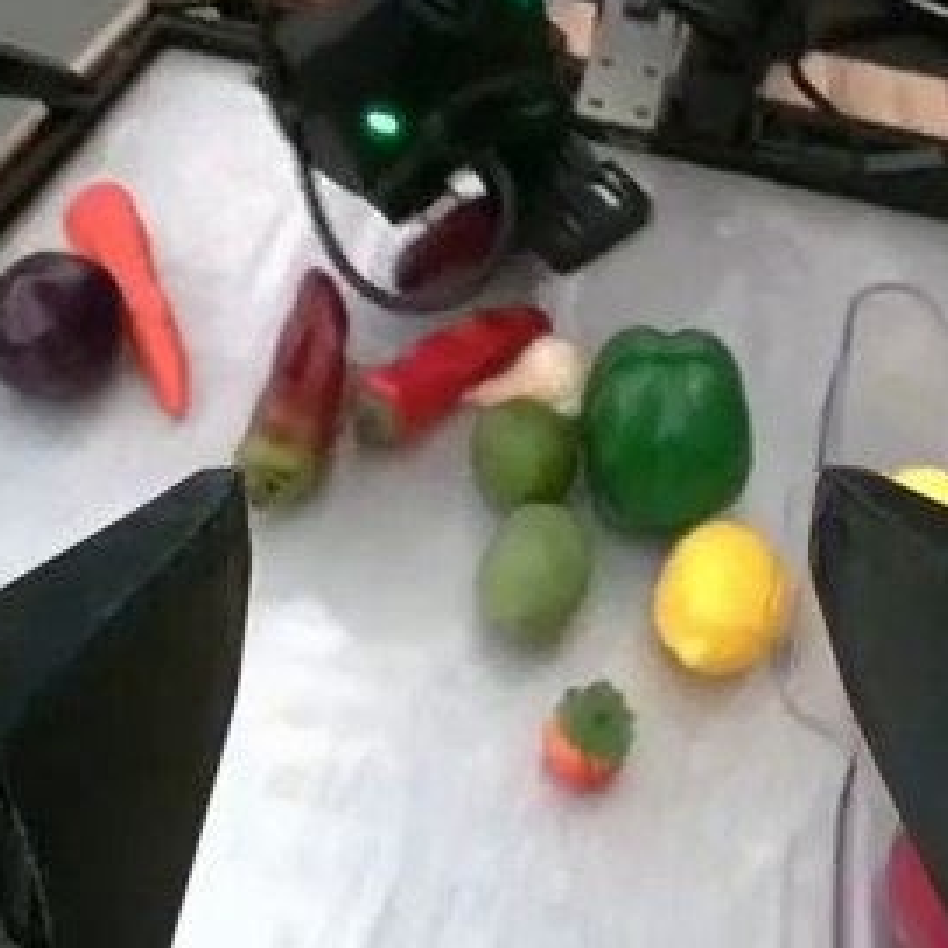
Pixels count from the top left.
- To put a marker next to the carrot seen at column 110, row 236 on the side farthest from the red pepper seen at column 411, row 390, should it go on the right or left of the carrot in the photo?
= left
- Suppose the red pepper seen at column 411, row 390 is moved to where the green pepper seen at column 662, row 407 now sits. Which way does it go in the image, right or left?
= right
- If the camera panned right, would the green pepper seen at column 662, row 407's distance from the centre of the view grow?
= no
